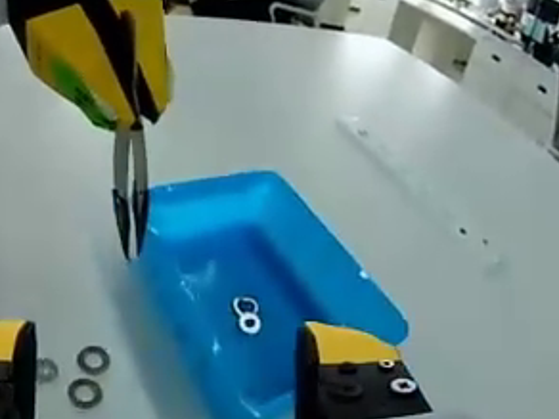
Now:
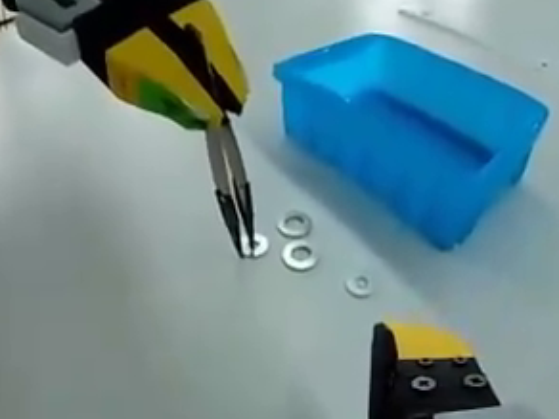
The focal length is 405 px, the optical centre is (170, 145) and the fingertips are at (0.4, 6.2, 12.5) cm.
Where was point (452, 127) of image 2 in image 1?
[311, 294]
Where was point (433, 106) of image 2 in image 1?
[300, 264]
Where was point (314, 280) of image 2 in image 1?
out of view
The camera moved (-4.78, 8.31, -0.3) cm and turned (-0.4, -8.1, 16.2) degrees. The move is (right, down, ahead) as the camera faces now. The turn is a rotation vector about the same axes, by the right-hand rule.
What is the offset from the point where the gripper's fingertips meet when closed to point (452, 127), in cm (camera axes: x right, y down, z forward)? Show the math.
Same point in image 1: (311, 294)
Lens distortion: too large to triangulate
Depth by eye ≈ 25.0 cm
Right of the camera ≈ 21.2 cm
Down from the camera ≈ -1.3 cm
Offset = (right, down, depth) − fingertips = (21.2, -1.3, 25.0) − (0.4, 6.2, 12.5) = (20.8, -7.5, 12.5) cm
Is that point where the fingertips would close? no
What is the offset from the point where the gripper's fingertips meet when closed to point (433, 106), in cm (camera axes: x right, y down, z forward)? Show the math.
Same point in image 1: (300, 264)
Lens distortion: too large to triangulate
Depth by eye ≈ 26.5 cm
Right of the camera ≈ 20.4 cm
Down from the camera ≈ -3.0 cm
Offset = (right, down, depth) − fingertips = (20.4, -3.0, 26.5) − (0.4, 6.2, 12.5) = (20.0, -9.2, 14.0) cm
Is that point where the fingertips would close? no
